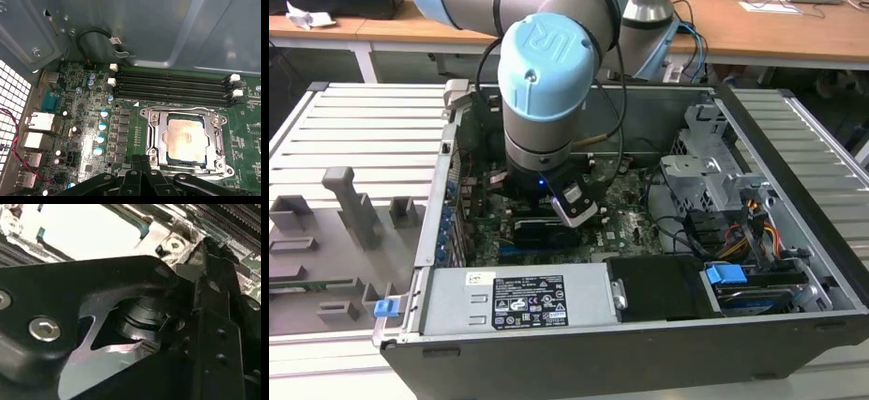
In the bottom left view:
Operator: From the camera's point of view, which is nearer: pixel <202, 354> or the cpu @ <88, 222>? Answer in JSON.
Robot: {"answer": "pixel <202, 354>"}
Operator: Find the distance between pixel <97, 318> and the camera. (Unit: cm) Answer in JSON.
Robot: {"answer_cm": 9.8}
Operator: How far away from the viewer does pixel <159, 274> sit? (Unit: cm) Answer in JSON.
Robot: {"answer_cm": 11.5}
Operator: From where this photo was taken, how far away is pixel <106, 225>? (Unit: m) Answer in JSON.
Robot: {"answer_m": 0.160}
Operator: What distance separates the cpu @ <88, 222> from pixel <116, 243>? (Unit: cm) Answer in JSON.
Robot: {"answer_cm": 1.6}
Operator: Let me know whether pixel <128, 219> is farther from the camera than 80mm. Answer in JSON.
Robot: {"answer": true}
